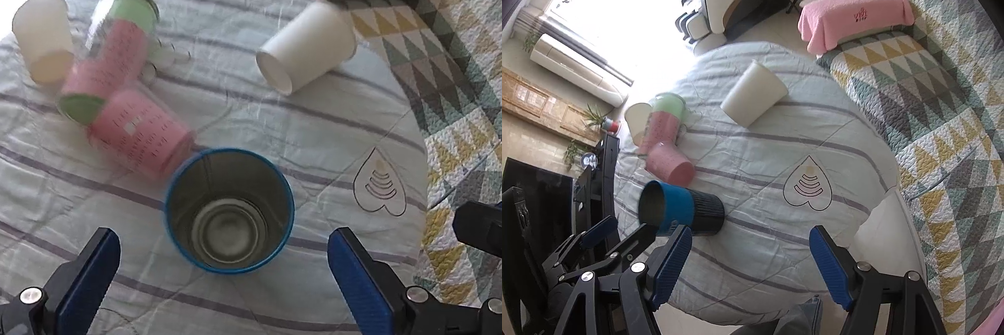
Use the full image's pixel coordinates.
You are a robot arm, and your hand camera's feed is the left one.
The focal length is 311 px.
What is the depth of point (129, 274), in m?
0.229
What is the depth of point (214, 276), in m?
0.234
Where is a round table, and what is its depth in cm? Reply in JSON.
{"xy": [28, 199], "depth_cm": 24.6}
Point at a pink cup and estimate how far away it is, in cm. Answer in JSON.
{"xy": [143, 139], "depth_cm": 22.3}
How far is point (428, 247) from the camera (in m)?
0.614
